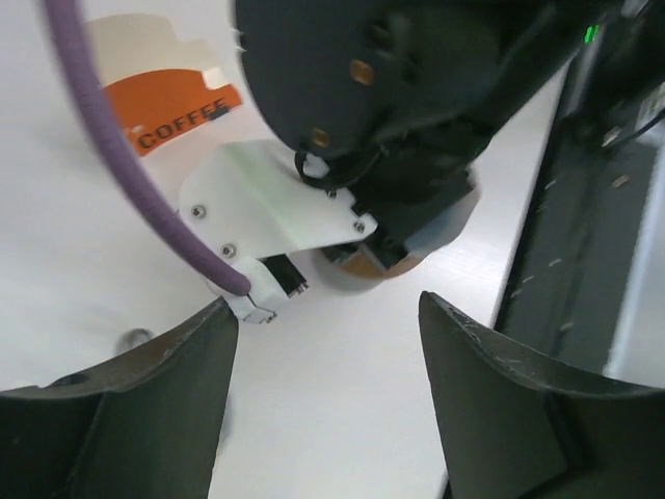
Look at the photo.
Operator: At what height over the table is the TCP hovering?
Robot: roughly 270 millimeters
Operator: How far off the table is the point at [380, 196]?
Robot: roughly 238 millimeters
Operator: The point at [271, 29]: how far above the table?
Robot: roughly 330 millimeters
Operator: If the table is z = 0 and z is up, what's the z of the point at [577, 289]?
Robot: roughly 0 millimeters
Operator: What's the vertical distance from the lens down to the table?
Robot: roughly 420 millimeters
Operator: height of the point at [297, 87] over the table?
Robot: roughly 324 millimeters
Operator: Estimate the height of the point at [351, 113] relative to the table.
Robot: roughly 332 millimeters
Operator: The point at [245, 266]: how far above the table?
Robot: roughly 272 millimeters
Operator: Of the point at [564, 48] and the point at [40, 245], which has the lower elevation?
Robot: the point at [40, 245]
